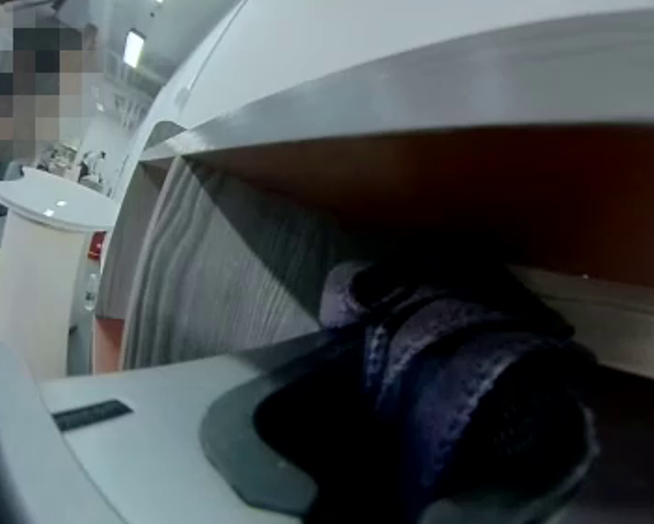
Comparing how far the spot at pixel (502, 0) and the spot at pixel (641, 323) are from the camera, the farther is the spot at pixel (502, 0).
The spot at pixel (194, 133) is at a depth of 94 millimeters.
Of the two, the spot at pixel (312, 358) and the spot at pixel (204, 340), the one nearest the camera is the spot at pixel (312, 358).
